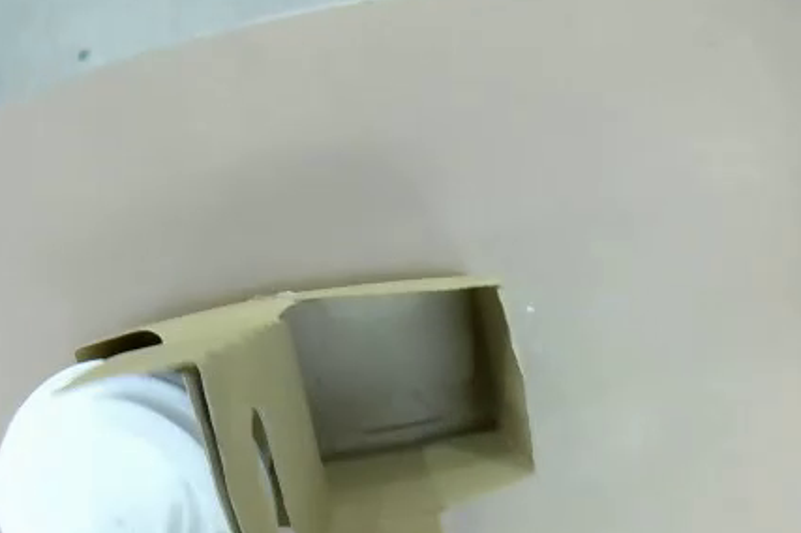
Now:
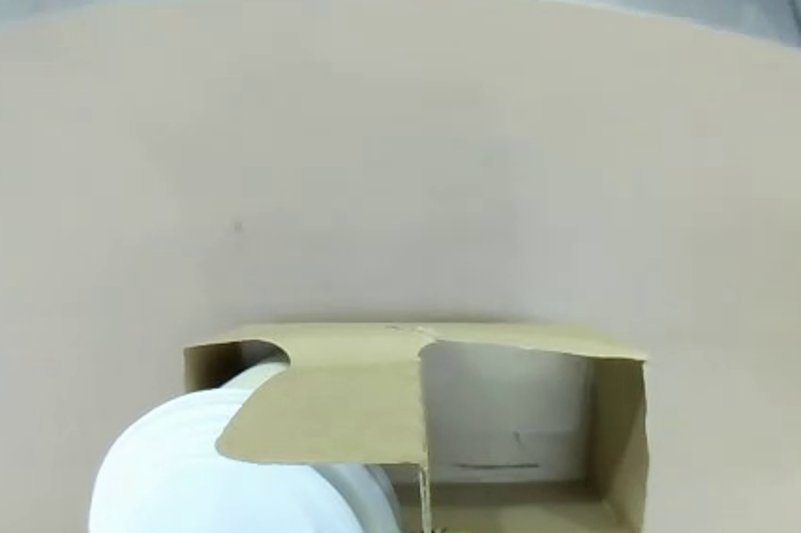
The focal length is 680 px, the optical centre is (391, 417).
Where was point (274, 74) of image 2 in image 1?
[259, 135]
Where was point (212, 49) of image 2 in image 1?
[173, 121]
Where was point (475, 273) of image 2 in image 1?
[557, 325]
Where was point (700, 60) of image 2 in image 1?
[738, 18]
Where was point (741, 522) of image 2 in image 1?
out of view
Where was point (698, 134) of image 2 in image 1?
[755, 105]
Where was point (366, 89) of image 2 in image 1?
[378, 131]
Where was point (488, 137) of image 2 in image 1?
[536, 160]
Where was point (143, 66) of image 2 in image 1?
[91, 162]
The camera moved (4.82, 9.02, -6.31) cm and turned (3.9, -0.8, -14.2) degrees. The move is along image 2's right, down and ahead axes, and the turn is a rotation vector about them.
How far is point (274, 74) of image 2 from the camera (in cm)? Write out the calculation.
Same point in image 1: (259, 135)
Lens distortion: too large to triangulate
Depth by eye ≈ 41.0 cm
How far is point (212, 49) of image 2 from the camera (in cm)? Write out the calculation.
Same point in image 1: (173, 121)
Lens distortion: too large to triangulate
Depth by eye ≈ 40.8 cm
